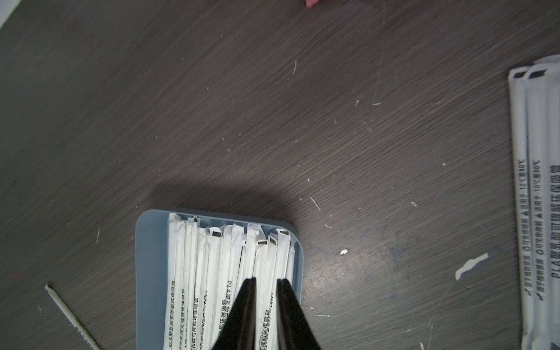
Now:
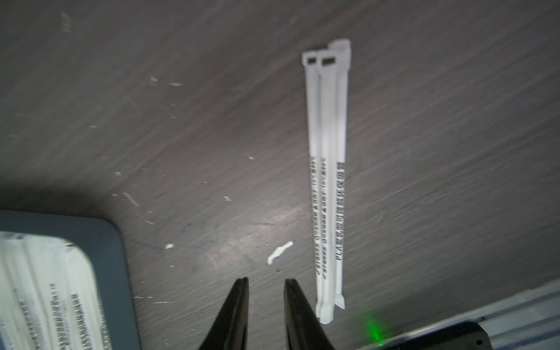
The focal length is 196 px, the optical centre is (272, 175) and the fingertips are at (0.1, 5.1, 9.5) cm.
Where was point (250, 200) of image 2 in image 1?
[439, 206]
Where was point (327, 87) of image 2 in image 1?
[537, 96]
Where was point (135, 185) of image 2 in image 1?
[322, 191]
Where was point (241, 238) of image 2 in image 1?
[425, 247]
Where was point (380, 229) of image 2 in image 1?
out of view
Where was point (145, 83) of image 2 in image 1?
[349, 105]
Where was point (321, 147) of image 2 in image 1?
[530, 150]
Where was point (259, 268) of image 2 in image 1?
[444, 284]
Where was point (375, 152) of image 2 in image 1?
out of view
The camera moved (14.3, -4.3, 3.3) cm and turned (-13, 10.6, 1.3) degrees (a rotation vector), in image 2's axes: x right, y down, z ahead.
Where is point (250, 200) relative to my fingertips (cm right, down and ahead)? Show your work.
Match in image 1: (439, 206)
Lens distortion: small
Corrected for the turn = (439, 206) rotated by (13, -10.6, -1.3) degrees = (384, 157)
Parallax in x = 384 - 250 = 134 px
Pixels from centre = 384 - 272 = 112 px
Depth = (focal length * move right - pixels from centre * move ahead) / parallax = (196 * 14.3 - 112 * 3.3) / 134 = (2802.8 - 369.6) / 134 = 2433.2 / 134 = 18.2 cm
Right of the camera: about -2.0 cm
Down from the camera: about 2.1 cm
From the fingertips = (right, down, depth) - fingertips = (-2.0, 2.1, 18.2) - (0.1, 5.1, 9.5) = (-2.1, -3.0, 8.7) cm
Would closing now pinch that exact spot? no
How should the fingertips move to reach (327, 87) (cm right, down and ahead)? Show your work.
Match in image 1: (537, 96)
Lens distortion: small
Corrected for the turn = (537, 96) rotated by (13, -10.6, -1.3) degrees = (474, 56)
Parallax in x = 474 - 327 = 147 px
Pixels from centre = 474 - 272 = 202 px
Depth = (focal length * move right - pixels from centre * move ahead) / parallax = (196 * 14.3 - 202 * 3.3) / 147 = (2802.8 - 666.6) / 147 = 2136.2 / 147 = 14.5 cm
Right of the camera: about 4.1 cm
Down from the camera: about -6.1 cm
From the fingertips = (right, down, depth) - fingertips = (4.1, -6.1, 14.5) - (0.1, 5.1, 9.5) = (4.0, -11.2, 5.0) cm
Would closing now pinch that exact spot? no
